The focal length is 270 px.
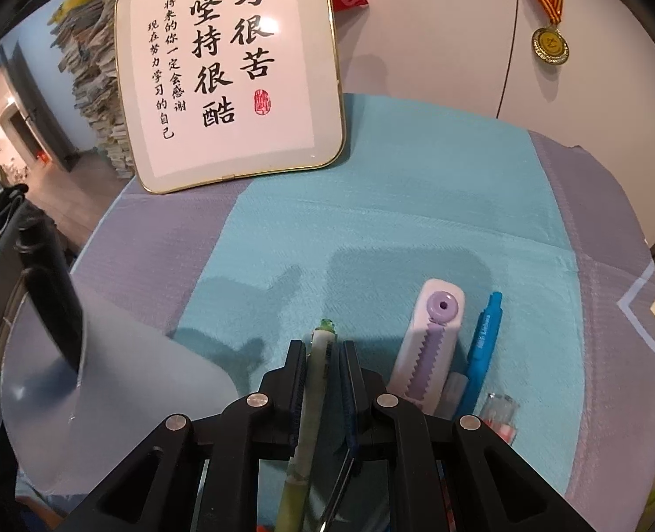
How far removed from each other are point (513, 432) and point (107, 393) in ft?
0.79

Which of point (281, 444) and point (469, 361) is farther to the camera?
point (469, 361)

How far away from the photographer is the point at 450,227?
159 mm

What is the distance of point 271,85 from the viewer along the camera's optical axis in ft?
0.53

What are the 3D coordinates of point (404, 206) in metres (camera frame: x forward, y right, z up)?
(0.171, 0.051, 0.040)

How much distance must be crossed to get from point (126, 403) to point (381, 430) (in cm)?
15.5

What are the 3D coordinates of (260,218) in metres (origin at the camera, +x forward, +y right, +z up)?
(0.179, -0.046, 0.033)

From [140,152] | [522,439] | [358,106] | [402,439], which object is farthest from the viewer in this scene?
[358,106]

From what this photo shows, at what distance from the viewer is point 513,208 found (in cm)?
16.3

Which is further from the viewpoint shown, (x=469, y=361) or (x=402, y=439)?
(x=469, y=361)

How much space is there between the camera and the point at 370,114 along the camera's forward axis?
0.24 metres

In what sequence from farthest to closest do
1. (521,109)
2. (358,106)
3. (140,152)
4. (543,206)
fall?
(521,109)
(358,106)
(140,152)
(543,206)

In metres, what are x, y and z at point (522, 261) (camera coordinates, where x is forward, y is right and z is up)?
(0.140, 0.125, 0.005)

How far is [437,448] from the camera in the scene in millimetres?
64

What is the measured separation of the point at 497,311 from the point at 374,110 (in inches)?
8.91

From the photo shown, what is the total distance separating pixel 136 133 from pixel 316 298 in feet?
0.72

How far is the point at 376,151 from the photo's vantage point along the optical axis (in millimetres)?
206

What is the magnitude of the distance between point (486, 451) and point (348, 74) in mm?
537

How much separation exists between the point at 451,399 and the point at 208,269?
15.7cm

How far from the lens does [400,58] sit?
0.34 meters

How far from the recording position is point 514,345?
4.58 inches

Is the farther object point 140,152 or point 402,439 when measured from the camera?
point 140,152

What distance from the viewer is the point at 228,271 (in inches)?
6.28
